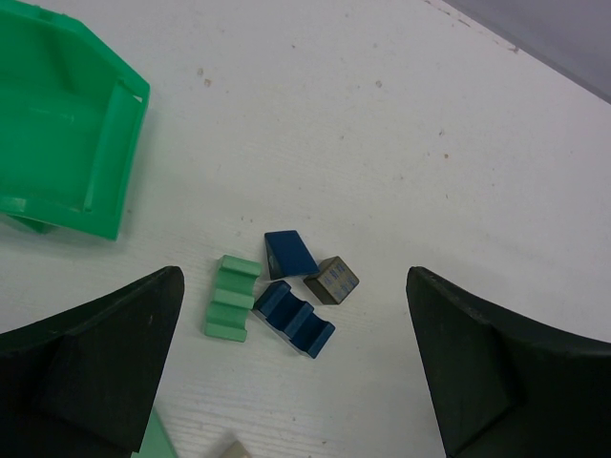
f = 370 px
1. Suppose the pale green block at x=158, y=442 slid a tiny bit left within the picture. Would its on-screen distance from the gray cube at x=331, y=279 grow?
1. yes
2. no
1
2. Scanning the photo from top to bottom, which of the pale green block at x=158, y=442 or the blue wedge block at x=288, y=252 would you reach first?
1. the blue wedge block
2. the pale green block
1
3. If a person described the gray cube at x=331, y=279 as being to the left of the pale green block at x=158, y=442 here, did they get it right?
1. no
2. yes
1
